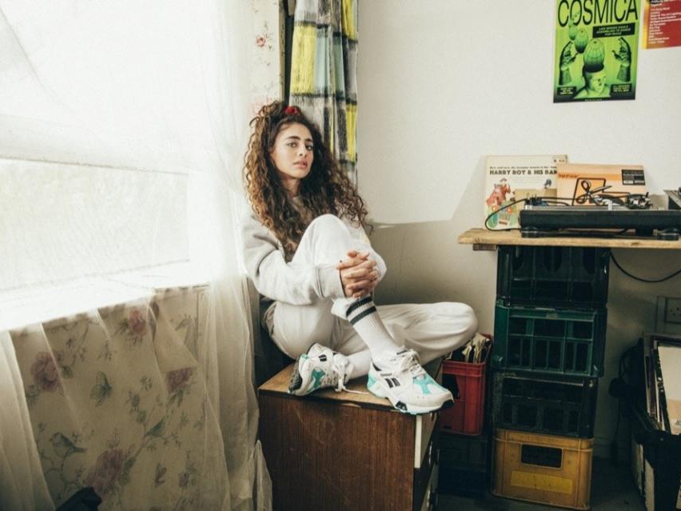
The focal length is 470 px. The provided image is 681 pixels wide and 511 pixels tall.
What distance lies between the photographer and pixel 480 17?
6.20ft

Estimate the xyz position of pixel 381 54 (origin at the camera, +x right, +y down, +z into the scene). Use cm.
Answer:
(18, -86, 201)

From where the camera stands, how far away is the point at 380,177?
2068 mm

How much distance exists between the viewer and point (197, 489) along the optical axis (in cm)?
113

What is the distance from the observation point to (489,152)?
76.0 inches

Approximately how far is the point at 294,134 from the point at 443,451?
1.20 meters

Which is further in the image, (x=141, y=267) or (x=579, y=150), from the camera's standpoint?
(x=579, y=150)

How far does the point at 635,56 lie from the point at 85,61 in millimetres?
1852

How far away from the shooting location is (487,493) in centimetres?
161

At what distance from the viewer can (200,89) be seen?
110cm

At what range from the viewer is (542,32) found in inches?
72.2

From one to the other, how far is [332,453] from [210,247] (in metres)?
0.63

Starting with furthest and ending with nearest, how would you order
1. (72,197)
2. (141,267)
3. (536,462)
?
(536,462) > (141,267) > (72,197)

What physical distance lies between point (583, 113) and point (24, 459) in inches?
78.9

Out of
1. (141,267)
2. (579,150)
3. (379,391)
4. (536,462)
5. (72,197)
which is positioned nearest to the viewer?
(72,197)

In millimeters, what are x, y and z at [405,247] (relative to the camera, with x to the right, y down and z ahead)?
(288, -36, 2075)

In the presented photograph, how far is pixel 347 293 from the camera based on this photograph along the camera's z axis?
1247 mm

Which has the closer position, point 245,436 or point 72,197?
point 72,197

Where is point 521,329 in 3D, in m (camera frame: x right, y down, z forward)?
(0.58, 0.24, 1.52)

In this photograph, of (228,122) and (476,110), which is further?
(476,110)

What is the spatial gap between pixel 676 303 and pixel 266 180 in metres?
1.58

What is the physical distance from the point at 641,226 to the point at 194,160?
1234 mm

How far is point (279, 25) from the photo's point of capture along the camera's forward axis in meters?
1.65
